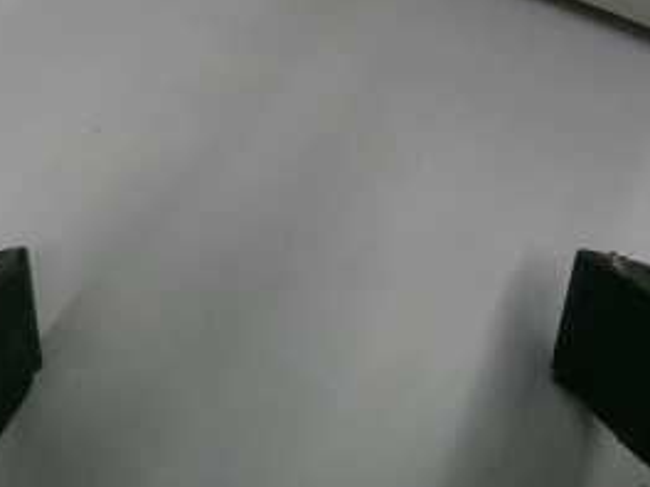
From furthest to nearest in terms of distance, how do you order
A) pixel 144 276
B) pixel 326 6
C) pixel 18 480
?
pixel 326 6 → pixel 144 276 → pixel 18 480

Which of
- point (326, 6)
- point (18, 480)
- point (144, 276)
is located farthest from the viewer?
point (326, 6)

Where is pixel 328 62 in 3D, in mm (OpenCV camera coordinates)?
(1, -45, 132)

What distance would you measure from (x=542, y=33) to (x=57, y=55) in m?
0.122

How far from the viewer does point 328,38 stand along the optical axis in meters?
0.135

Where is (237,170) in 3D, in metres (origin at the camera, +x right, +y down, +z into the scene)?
(-0.020, -0.016, 0.118)

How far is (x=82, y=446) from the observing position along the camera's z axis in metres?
0.091

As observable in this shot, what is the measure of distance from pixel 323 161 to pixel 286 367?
47mm

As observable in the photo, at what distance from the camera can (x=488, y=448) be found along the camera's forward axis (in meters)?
0.101

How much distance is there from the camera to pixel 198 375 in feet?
0.326

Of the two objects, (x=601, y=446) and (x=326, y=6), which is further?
(x=326, y=6)

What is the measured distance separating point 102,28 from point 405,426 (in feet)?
0.385

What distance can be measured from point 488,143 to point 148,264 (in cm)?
8.1

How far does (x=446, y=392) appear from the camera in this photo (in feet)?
0.342

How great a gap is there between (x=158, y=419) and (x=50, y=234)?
4.5cm

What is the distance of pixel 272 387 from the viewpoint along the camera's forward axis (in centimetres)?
10.0

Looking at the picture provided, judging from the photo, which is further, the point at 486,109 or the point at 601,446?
the point at 486,109

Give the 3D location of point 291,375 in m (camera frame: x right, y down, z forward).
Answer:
(-0.007, 0.025, 0.102)

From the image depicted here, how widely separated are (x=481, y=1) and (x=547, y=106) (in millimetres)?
35

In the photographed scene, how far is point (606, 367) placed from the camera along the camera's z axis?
0.085 meters

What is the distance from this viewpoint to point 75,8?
0.131 m

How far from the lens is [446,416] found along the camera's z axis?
0.336 feet

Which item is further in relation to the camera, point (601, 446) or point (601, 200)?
point (601, 200)
